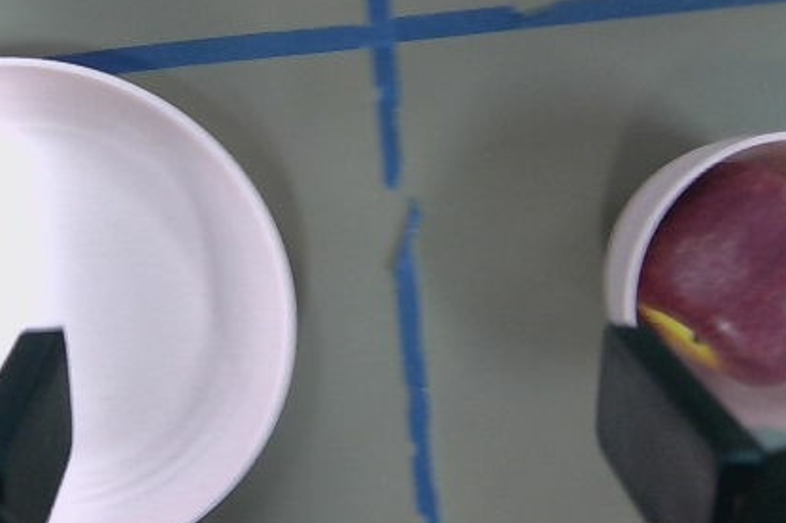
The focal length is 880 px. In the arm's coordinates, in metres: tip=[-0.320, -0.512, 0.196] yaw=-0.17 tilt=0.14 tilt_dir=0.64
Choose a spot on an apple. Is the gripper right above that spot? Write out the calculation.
Apple: pixel (751, 259)
Spot straight below the gripper: (262, 183)
Error right in the image ~ 0.174 m
Error up in the image ~ -0.024 m
Image right, in the arm's axes = (cos(yaw), sin(yaw)) = (cos(-0.17), sin(-0.17)) = (0.986, -0.169)
Image up, in the arm's axes = (-sin(yaw), cos(yaw)) = (0.169, 0.986)
Move = error right * image right + error up * image up = 0.174 * (0.986, -0.169) + (-0.024) * (0.169, 0.986) = (0.168, -0.053) m
New position = tip + move = (-0.320, -0.512) + (0.168, -0.053) = (-0.152, -0.565) m
Length of the move = sqrt(0.168**2 + (-0.053)**2) = 0.176 m
Lined up (within 0.02 m)? 0.176 >= 0.02, so no
